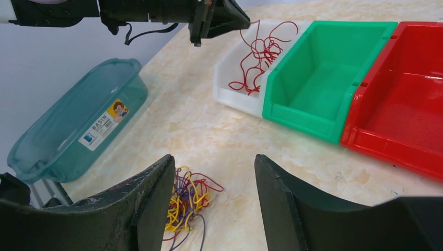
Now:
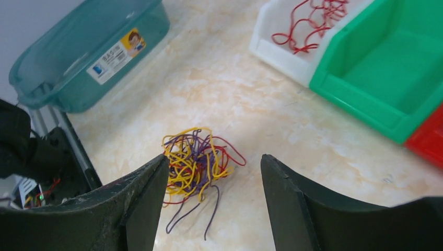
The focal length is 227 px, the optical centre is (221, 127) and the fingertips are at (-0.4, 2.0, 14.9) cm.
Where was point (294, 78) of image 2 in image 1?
[251, 112]
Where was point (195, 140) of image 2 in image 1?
[177, 180]
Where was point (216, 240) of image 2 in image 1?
out of view
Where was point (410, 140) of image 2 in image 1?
[342, 140]
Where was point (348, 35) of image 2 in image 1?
[279, 73]
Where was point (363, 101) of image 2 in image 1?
[303, 118]
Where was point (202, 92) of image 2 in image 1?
[181, 140]
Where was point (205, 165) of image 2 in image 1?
[188, 198]
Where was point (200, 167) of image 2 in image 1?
[185, 201]
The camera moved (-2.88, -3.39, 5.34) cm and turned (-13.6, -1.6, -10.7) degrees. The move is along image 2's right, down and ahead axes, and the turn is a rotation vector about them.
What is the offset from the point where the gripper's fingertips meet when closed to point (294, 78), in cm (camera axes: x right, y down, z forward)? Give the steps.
Match in image 1: (251, 112)
Lens distortion: small
Corrected for the turn = (251, 112) rotated by (13.6, 1.6, 10.7) degrees = (266, 63)
Shift in x = 266 - 294 = -28 px
Pixels from centre = 266 - 221 = 45 px
Depth = (focal length * move right - pixels from centre * move ahead) / shift = (227 * (-2.88) - 45 * 5.34) / (-28) = (-653.76 - 240.3) / (-28) = -894.06 / (-28) = 31.9 cm
Right of the camera = (x - centre x) * depth / focal length = (294 - 221) * 31.9 / 227 = 10.3 cm
Down from the camera = (y - centre y) * depth / focal length = (78 - 127) * 31.9 / 227 = -6.9 cm
From the fingertips = (right, down, depth) - fingertips = (10.3, -6.9, 31.9) - (-0.4, 2.0, 14.9) = (10.7, -8.9, 17.0) cm
Would the fingertips close on that exact spot? no
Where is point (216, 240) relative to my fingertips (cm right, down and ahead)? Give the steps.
Match in image 1: out of view, so can't triangulate
Estimated depth ≈ 26.6 cm
Right of the camera ≈ -0.6 cm
Down from the camera ≈ 13.4 cm
From the fingertips = (right, down, depth) - fingertips = (-0.6, 13.4, 26.6) - (-0.4, 2.0, 14.9) = (-0.2, 11.4, 11.7) cm
Would the fingertips close on that exact spot? no
